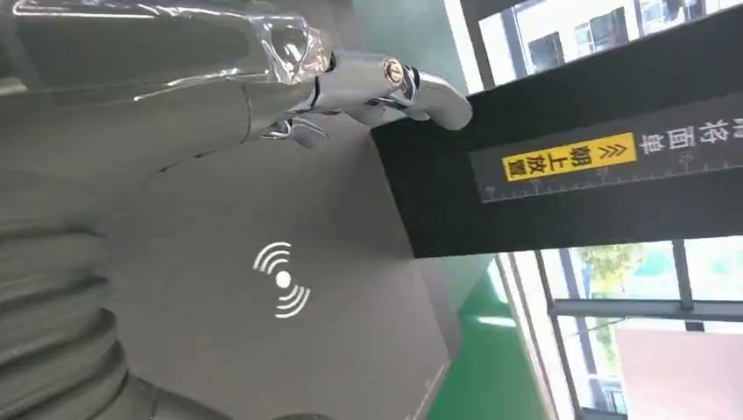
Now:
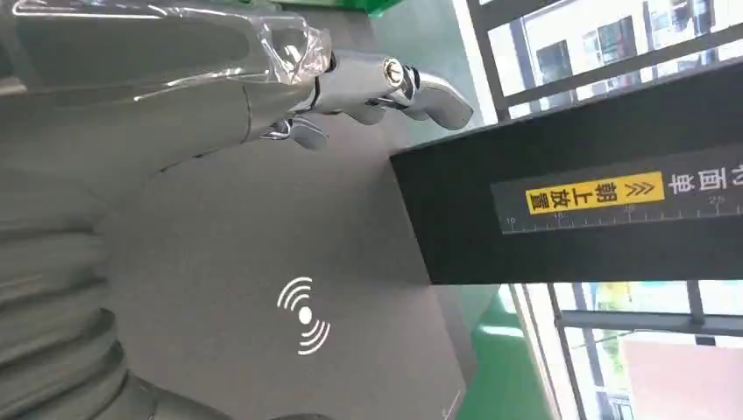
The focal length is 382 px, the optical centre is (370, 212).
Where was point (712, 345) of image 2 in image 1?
[702, 330]
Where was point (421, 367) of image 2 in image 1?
[404, 338]
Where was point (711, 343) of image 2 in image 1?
[701, 329]
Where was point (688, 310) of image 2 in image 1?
[678, 297]
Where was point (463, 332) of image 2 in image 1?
[448, 307]
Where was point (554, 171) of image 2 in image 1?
[530, 137]
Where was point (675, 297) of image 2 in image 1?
[665, 285]
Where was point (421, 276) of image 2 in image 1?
[403, 249]
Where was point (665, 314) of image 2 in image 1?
[656, 301]
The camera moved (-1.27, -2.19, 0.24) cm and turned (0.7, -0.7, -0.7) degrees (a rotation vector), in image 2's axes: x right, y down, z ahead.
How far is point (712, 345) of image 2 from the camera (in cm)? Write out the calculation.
Same point in image 1: (702, 330)
Lens distortion: small
With the camera's turn undone = (702, 330) rotated by (-0.7, 0.7, 0.7) degrees = (710, 341)
Disparity in y = 341 − 345 = -4 px, too small to triangulate
Depth by eye ≈ 275.4 cm
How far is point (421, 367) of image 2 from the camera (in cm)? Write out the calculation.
Same point in image 1: (404, 338)
Lens distortion: small
With the camera's turn undone = (404, 338) rotated by (-0.7, 0.7, 0.7) degrees = (407, 344)
Disparity in y = 344 − 367 = -23 px
Pixels from centre = 344 − 212 = 132 px
Depth = (focal length × move down − pixels from centre × move ahead) ÷ disparity = (382 × (-2.19) − 132 × 0.24) ÷ (-23) = (-836.58 − 31.68) ÷ (-23) = -868.26 ÷ (-23) = 37.8 cm
